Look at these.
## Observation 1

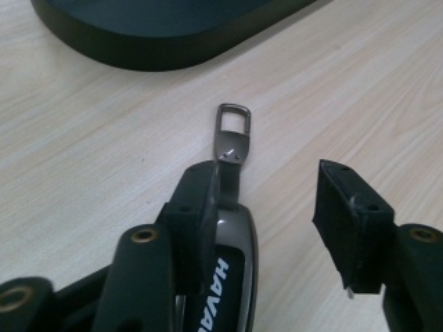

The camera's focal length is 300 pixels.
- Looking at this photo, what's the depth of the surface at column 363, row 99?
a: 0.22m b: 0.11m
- a: 0.22m
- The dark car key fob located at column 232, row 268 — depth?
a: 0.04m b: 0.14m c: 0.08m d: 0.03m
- b: 0.14m
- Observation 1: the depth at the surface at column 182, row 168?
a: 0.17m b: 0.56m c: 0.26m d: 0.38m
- a: 0.17m
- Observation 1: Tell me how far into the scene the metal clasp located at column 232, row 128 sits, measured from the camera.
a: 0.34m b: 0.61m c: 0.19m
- c: 0.19m
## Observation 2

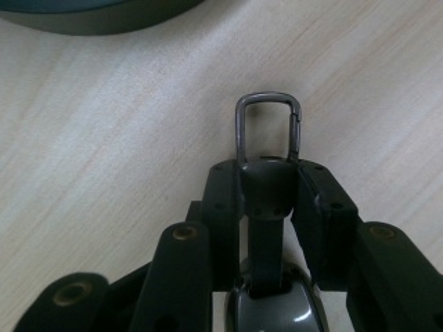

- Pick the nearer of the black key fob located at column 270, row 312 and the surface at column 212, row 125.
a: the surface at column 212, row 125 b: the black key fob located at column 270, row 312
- b: the black key fob located at column 270, row 312
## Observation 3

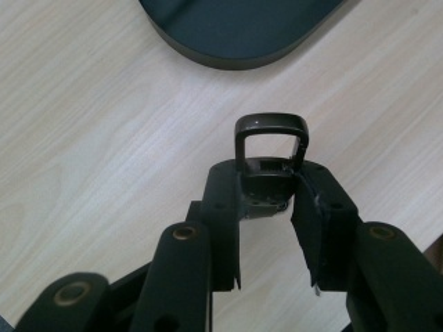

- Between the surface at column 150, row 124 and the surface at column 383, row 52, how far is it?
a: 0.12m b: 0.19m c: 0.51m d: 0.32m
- b: 0.19m
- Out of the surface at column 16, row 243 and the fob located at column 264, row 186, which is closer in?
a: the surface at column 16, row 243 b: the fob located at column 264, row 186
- b: the fob located at column 264, row 186
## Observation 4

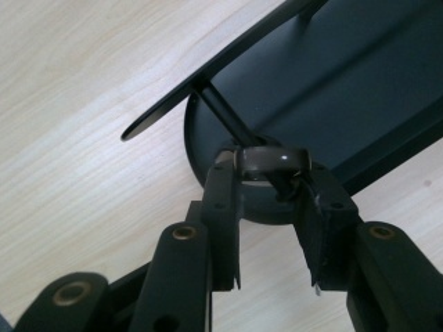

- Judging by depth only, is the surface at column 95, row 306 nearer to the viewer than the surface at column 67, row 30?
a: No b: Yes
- b: Yes
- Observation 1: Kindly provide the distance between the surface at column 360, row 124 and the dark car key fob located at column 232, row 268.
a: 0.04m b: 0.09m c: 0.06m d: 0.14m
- d: 0.14m
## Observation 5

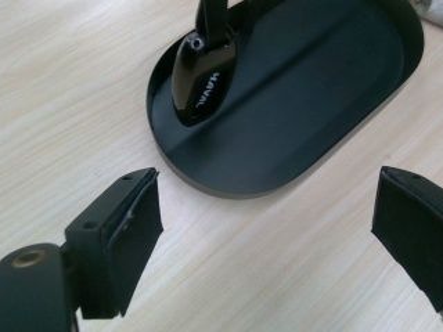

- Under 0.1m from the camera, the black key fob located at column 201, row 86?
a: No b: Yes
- a: No
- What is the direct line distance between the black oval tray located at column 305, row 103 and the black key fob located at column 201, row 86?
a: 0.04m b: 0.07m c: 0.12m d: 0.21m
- c: 0.12m
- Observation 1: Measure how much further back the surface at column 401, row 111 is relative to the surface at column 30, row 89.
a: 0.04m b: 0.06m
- a: 0.04m
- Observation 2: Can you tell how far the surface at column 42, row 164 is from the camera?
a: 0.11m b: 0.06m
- a: 0.11m
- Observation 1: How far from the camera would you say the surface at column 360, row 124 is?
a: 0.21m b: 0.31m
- a: 0.21m
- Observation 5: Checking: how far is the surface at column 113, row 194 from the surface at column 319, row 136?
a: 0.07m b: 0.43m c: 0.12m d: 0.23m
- d: 0.23m
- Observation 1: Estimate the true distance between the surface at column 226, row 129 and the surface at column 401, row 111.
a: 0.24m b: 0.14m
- b: 0.14m
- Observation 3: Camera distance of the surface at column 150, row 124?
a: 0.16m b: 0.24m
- b: 0.24m
